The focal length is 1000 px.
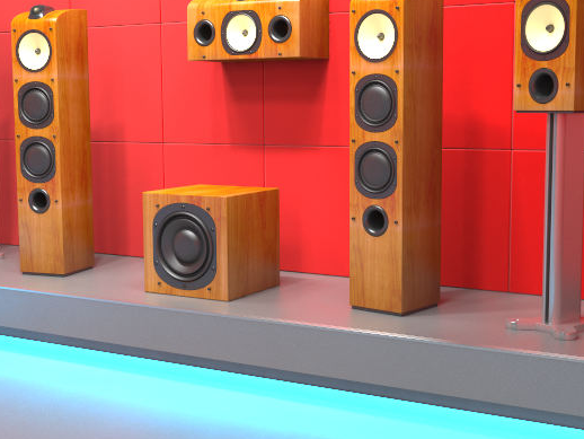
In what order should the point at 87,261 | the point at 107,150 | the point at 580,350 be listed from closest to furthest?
the point at 580,350
the point at 87,261
the point at 107,150

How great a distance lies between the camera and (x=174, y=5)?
412 cm

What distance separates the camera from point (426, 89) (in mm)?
3167

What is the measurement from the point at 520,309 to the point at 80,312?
150cm

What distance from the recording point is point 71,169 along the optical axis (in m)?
3.89

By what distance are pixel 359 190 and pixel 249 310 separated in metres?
0.53

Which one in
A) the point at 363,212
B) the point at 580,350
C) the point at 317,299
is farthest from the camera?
the point at 317,299

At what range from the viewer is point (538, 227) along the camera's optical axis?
346 centimetres

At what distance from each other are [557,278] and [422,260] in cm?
46

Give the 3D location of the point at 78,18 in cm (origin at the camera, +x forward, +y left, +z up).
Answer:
(390, 84, 79)

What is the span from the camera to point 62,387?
3258mm

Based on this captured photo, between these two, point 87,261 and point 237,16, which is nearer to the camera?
point 237,16

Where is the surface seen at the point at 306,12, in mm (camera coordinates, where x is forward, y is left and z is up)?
(3612, -50, 745)

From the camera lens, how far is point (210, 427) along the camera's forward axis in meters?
2.87

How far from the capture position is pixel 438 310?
10.6ft

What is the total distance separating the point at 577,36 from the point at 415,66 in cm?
53

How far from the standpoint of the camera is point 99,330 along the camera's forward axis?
3.46 meters

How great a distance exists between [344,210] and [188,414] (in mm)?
1164

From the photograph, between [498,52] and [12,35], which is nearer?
[498,52]

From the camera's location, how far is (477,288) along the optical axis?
3.59m

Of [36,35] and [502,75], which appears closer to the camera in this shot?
[502,75]

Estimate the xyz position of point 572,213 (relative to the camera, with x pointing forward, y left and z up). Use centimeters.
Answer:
(294, -81, 2)

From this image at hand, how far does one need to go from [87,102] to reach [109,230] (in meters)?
0.68
